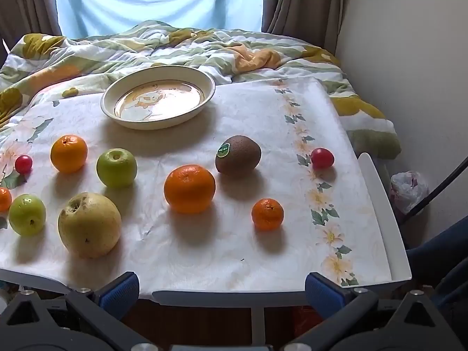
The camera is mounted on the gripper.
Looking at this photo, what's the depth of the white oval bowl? approx. 17.0 in
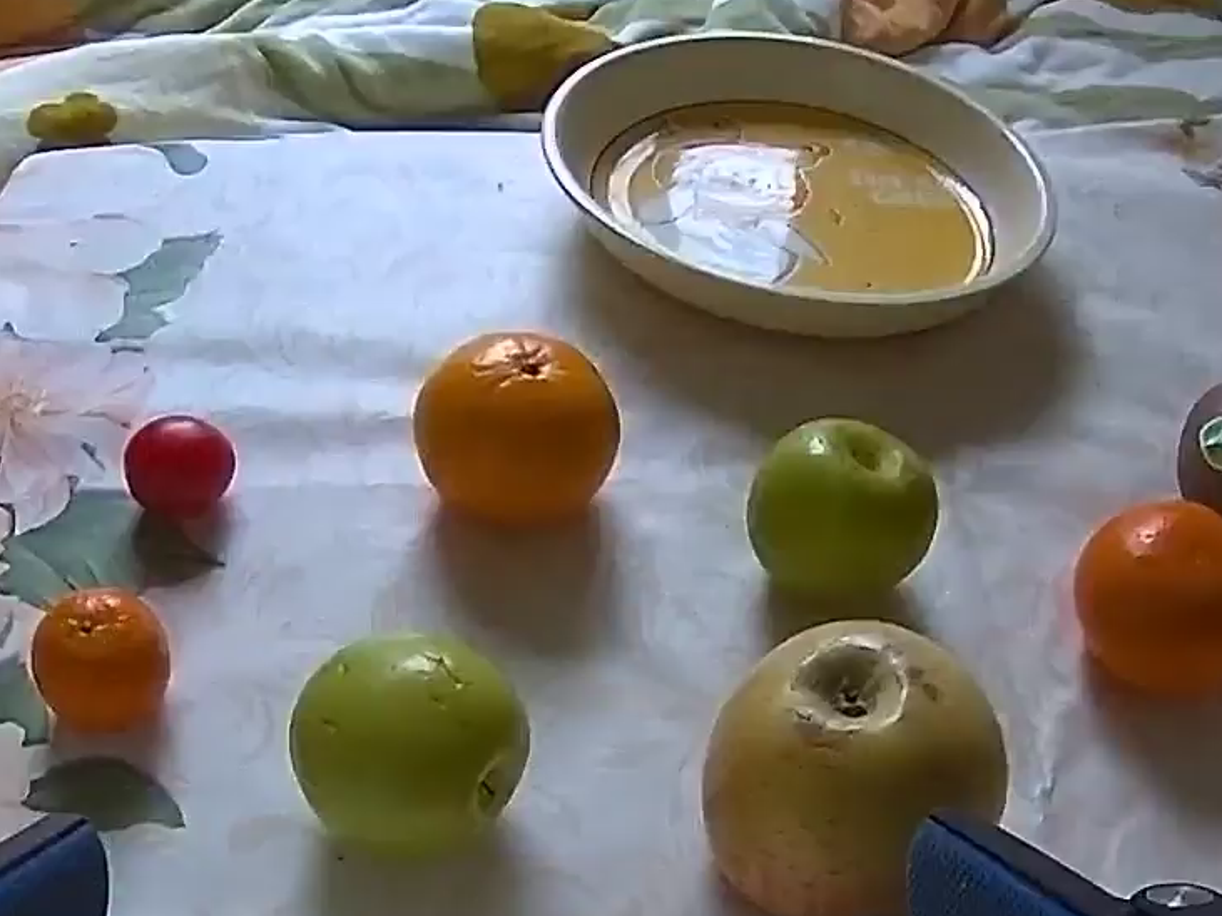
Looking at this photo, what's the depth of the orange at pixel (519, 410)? approx. 12.8 in
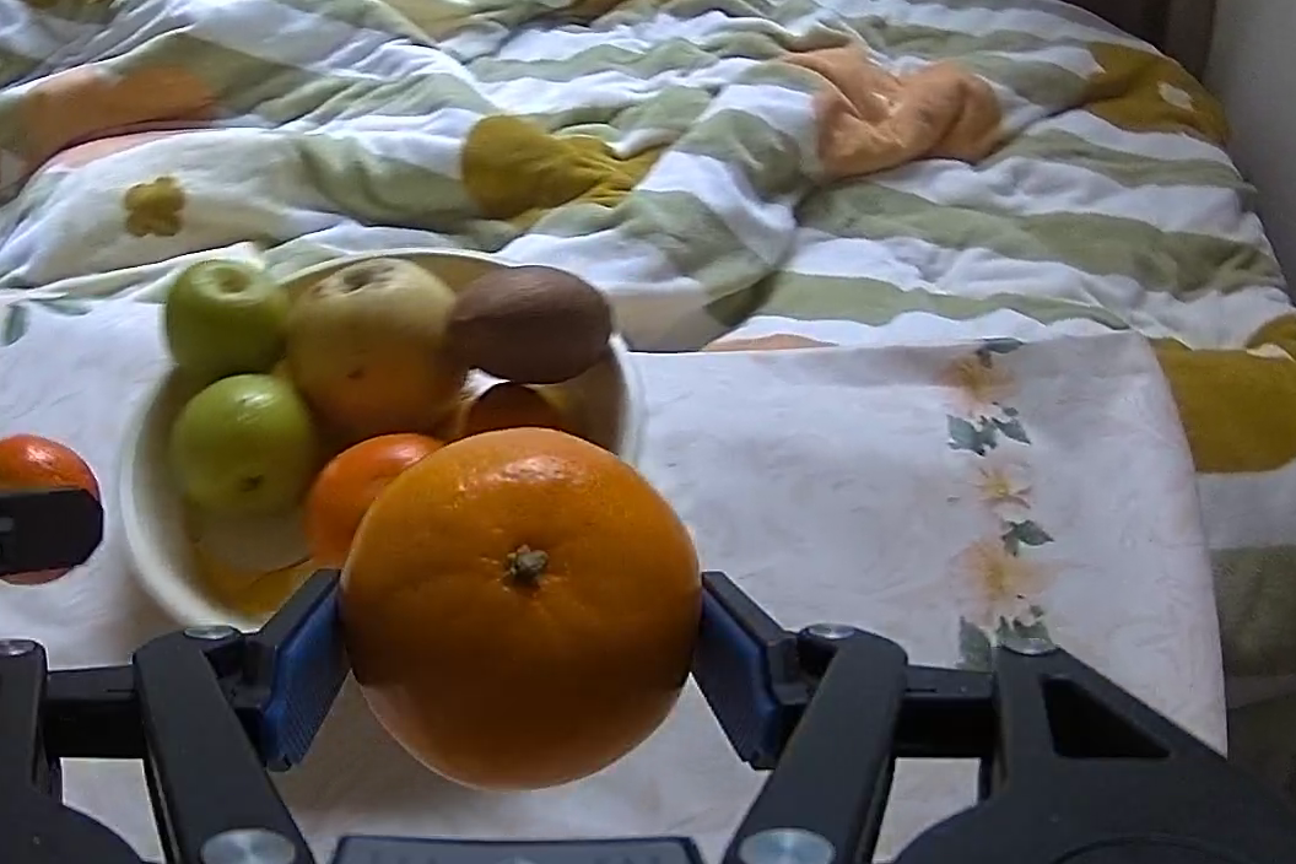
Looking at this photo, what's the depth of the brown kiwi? approx. 11.9 in
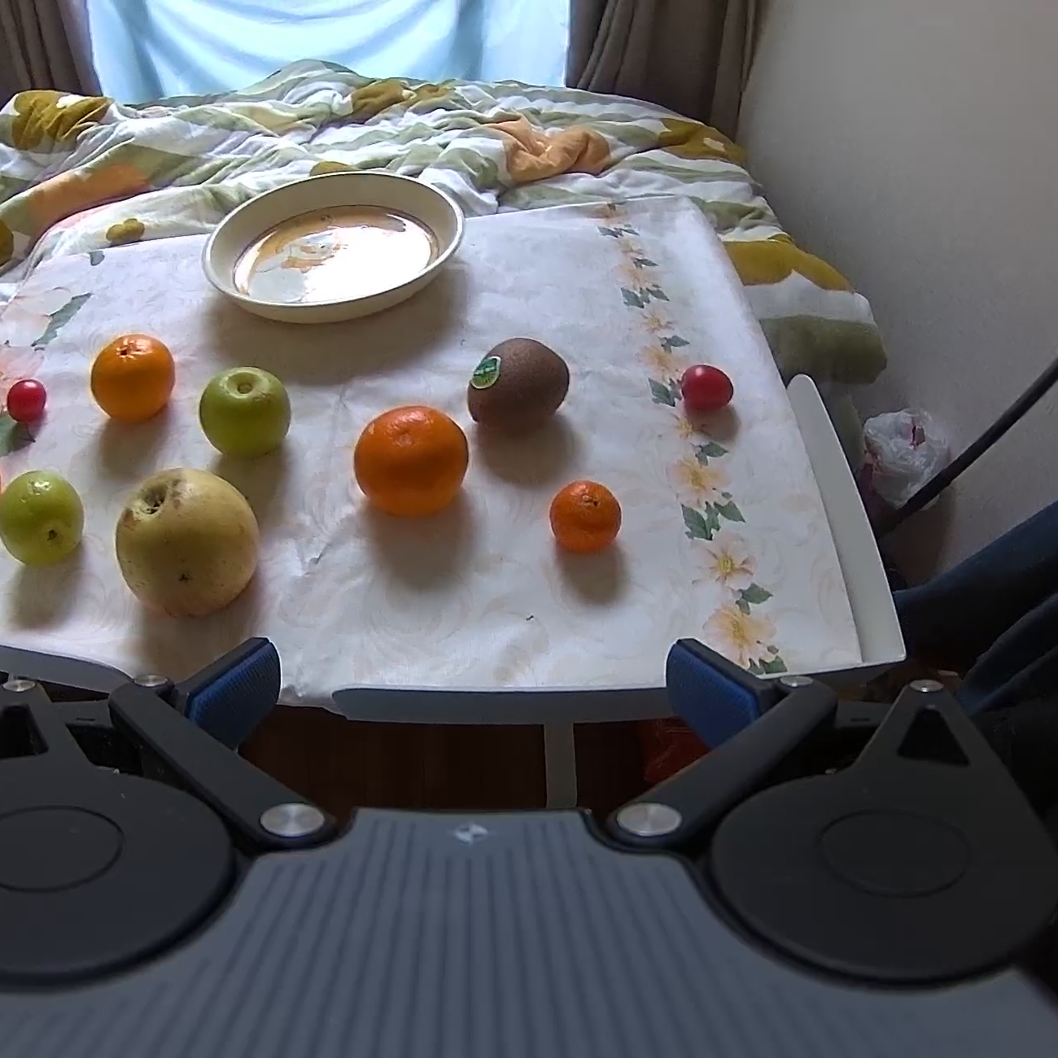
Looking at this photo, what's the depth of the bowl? approx. 16.8 in
